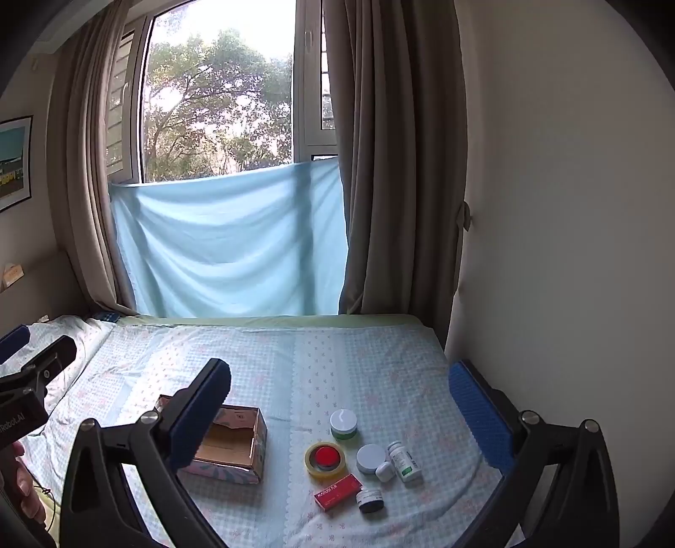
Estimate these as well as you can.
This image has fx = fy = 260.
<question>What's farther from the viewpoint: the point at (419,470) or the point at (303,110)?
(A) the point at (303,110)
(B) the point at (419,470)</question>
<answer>A</answer>
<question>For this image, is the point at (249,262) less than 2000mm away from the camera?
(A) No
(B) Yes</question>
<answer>B</answer>
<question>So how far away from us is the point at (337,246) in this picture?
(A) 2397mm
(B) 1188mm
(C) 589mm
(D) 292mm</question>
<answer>B</answer>
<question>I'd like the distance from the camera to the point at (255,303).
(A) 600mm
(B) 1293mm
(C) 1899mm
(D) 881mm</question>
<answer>B</answer>
